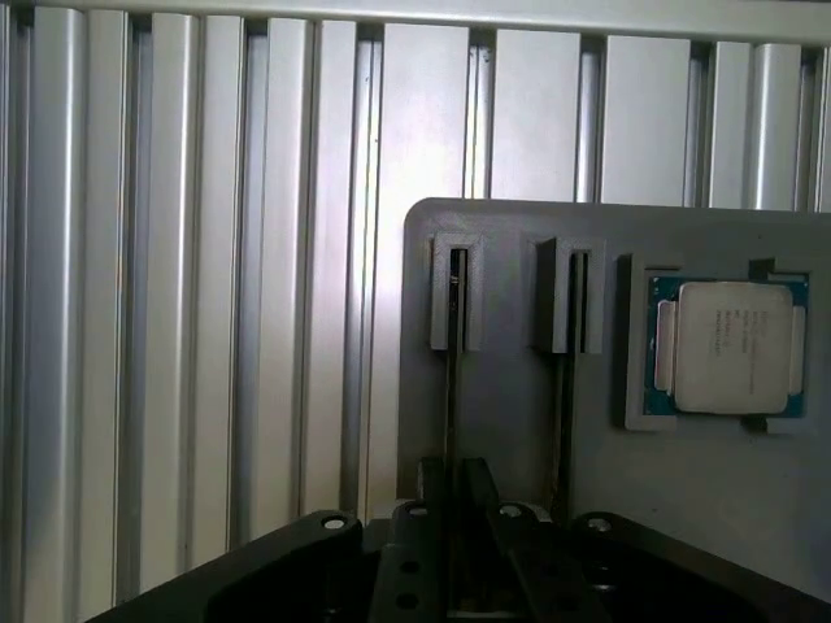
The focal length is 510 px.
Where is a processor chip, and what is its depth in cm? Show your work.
Position in the image: (725, 344)
Endpoints: (651, 345), (803, 350)
Size in the image = sqrt((803 - 651)**2 + (350 - 345)**2) = 152 px
Real size ~ 5.0 cm
Depth = focal length * real size / size in the image = 510 * 5.0 / 152 = 16.8 cm
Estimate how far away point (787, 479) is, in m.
0.18
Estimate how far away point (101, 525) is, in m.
0.18
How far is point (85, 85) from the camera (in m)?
0.18
